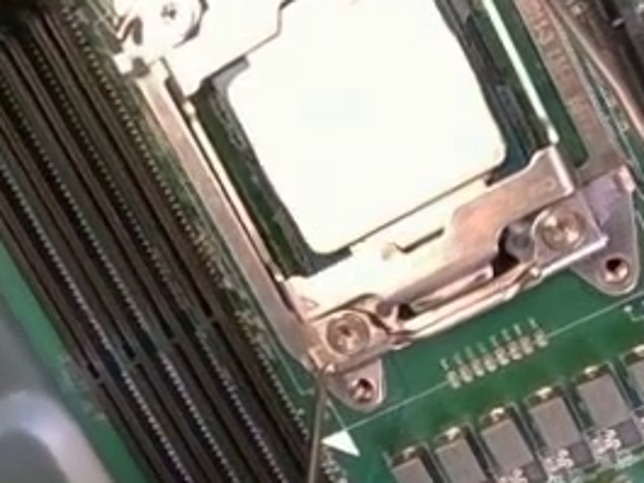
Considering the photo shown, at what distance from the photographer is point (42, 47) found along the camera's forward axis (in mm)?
196

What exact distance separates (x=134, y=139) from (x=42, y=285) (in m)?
0.04

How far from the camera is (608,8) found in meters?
0.17

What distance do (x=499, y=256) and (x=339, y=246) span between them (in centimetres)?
3.1

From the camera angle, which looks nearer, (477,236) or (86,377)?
(477,236)

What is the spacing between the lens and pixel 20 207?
20.7 centimetres

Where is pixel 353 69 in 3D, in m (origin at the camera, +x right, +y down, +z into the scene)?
(0.006, -0.031, 0.180)

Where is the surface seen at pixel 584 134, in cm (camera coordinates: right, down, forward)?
(4.8, -1.9, 17.8)

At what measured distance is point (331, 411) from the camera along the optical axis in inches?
7.87

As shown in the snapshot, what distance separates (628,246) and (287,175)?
6.5 centimetres

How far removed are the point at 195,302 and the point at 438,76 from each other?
0.218ft

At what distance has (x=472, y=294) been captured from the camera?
7.28 inches

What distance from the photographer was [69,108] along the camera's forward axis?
20.1 centimetres

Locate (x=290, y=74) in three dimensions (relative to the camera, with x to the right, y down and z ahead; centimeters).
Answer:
(-0.6, -3.0, 18.3)

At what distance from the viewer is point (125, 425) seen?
20.8 cm

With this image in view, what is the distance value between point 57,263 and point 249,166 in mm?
49

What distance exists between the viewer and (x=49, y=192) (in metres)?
0.20

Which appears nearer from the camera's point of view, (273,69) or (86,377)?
(273,69)

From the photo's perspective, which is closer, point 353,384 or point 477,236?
point 477,236

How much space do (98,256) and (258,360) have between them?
1.61 inches

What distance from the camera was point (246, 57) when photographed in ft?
0.61
